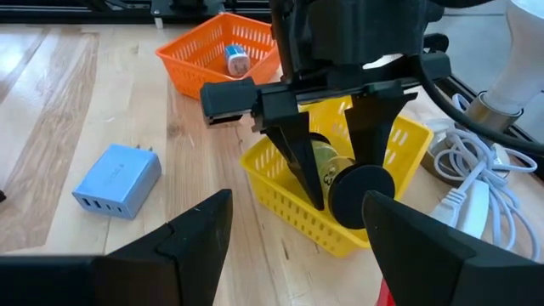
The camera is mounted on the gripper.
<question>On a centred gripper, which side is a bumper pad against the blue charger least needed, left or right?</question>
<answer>right</answer>
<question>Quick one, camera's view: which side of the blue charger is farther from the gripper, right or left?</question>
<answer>left</answer>
